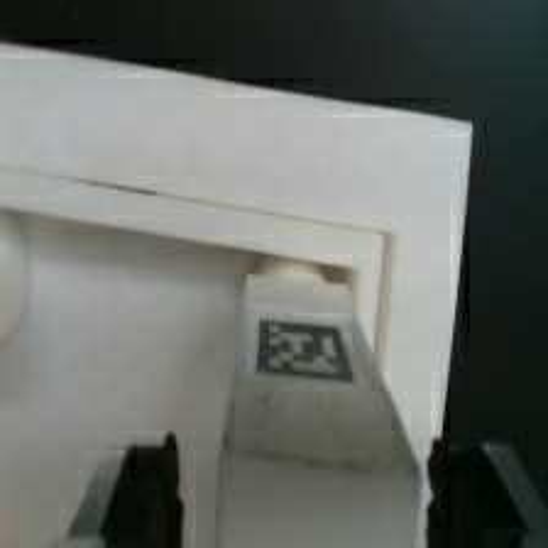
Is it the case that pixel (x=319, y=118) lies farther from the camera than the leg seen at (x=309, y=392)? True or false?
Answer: True.
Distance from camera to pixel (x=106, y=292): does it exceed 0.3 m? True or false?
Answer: False.
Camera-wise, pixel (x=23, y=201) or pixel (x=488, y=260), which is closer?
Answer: pixel (x=23, y=201)
